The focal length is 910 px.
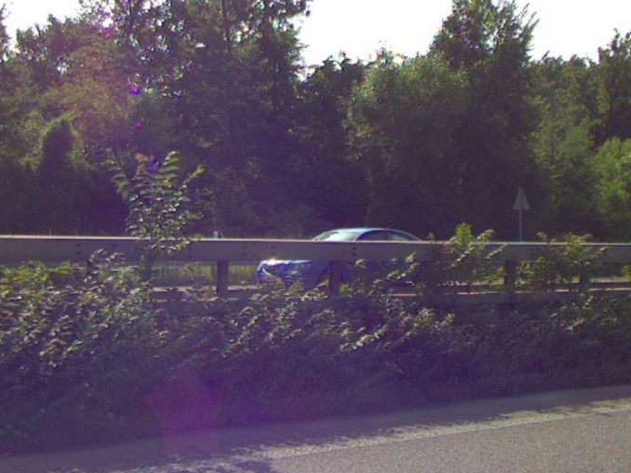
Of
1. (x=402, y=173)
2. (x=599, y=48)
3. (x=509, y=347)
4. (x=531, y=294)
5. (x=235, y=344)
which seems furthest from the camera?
(x=599, y=48)

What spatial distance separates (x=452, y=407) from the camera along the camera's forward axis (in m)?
7.82

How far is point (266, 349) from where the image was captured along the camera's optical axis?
7.55m

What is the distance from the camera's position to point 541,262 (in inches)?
429

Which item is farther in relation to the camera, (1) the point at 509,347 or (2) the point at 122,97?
(2) the point at 122,97

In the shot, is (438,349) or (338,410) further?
(438,349)

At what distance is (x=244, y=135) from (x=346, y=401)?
4054cm

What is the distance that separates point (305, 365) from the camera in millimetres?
7637

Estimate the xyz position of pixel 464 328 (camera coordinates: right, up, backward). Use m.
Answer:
(1.37, -0.84, -8.97)

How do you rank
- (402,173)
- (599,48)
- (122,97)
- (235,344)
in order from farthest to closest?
(599,48) → (402,173) → (122,97) → (235,344)

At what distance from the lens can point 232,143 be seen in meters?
45.6

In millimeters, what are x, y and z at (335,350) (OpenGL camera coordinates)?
(141, -933, -7821)

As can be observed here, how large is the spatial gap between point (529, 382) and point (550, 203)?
4729cm

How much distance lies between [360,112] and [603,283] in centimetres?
3158

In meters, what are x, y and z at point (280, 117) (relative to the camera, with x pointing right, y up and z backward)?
(-1.91, 5.96, -47.65)

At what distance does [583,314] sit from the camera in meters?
10.2

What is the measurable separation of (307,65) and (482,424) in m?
50.1

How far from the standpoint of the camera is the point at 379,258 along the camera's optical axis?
30.5 feet

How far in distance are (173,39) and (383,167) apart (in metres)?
14.7

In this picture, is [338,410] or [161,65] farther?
[161,65]

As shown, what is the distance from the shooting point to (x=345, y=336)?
8.01 m

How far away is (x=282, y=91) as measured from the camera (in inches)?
1987

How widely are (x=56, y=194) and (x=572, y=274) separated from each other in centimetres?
2633
